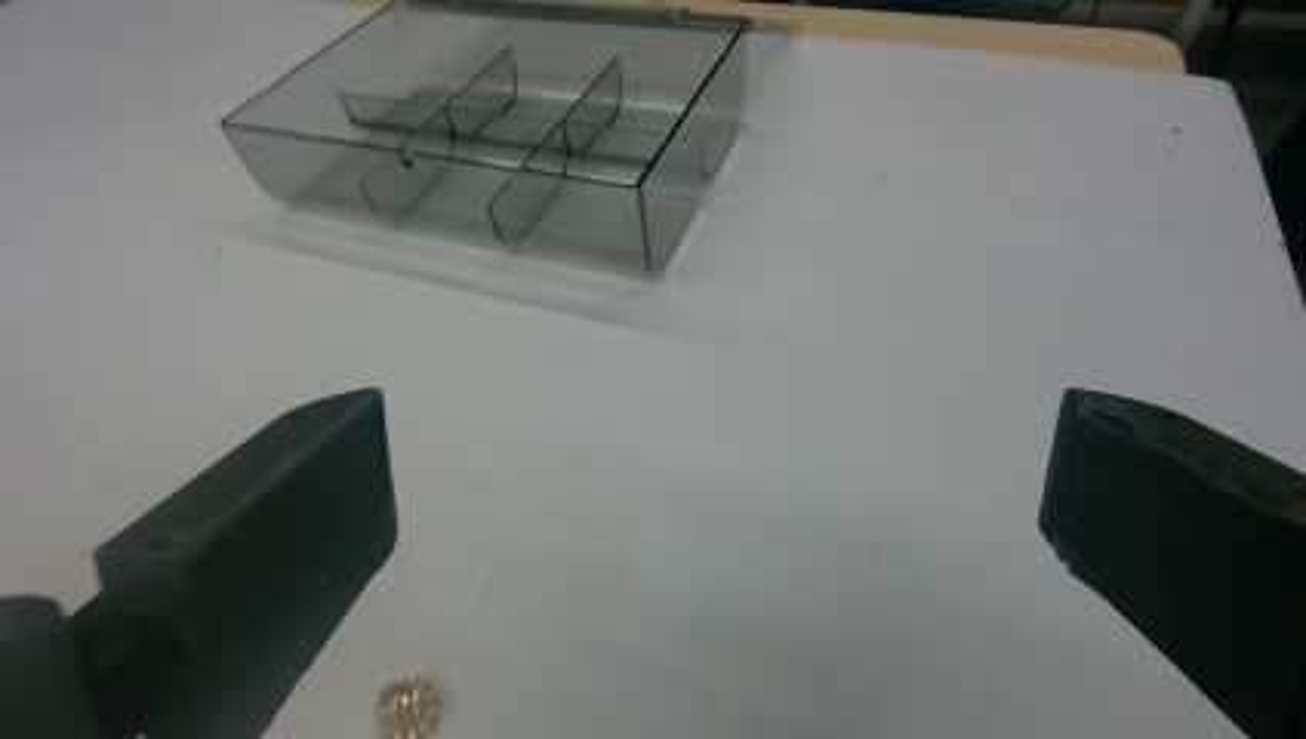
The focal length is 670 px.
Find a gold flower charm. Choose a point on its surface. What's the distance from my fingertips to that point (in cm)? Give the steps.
Where the fingertips would meet: at (704, 407), depth ≈ 11.2 cm
Gold flower charm: at (411, 706), depth ≈ 15.8 cm
Ahead = object depth - fingertip depth = 15.8 - 11.2 = 4.6 cm
Right of the fingertips ≈ -6.6 cm
Down from the fingertips ≈ 7.4 cm
Straight-line distance = √(ahead² + right² + down²) = √(4.6² + (-6.6)² + 7.4²) = 10.9 cm
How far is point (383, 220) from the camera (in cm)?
27.8
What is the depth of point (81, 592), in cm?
18.5
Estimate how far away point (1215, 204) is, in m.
0.25
